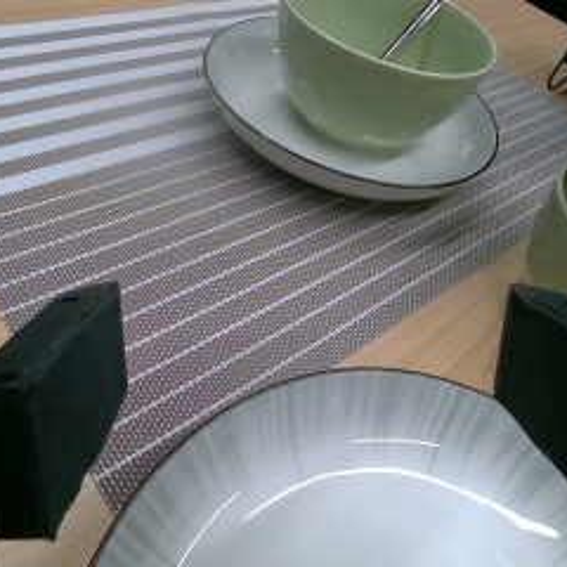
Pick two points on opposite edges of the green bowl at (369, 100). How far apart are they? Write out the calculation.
Actual size ≈ 10.4 cm
Edge pixels: (282, 74), (485, 74)
Size in the image = 485 - 282 = 203 px
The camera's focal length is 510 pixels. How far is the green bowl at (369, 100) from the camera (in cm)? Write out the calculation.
Depth = focal length * actual size / size in the image = 510 * 10.4 / 203 = 26.1 cm
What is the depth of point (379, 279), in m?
0.252
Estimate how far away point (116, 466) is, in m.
0.172
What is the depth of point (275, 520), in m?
0.161
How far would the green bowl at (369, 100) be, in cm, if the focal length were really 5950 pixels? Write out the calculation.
Depth = focal length * actual size / size in the image = 5950 * 10.4 / 203 = 304.8 cm
